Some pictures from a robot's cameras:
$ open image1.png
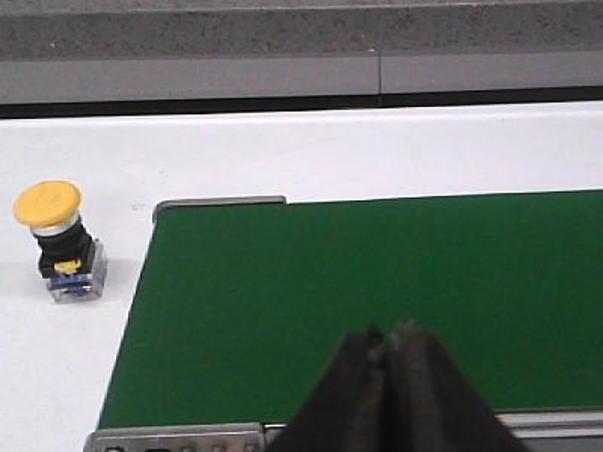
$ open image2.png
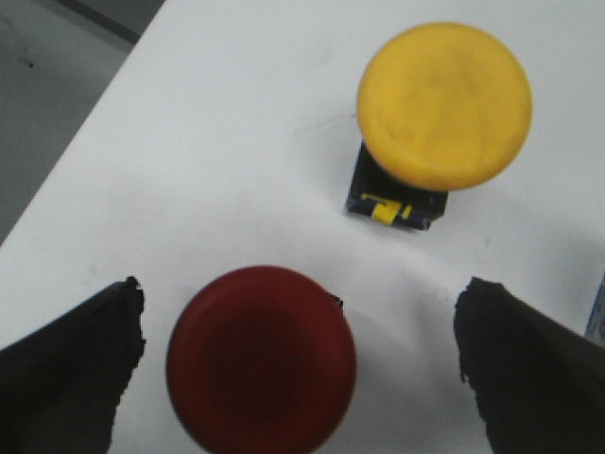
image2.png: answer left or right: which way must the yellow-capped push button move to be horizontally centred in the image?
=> Left.
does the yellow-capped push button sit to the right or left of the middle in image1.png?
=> Left.
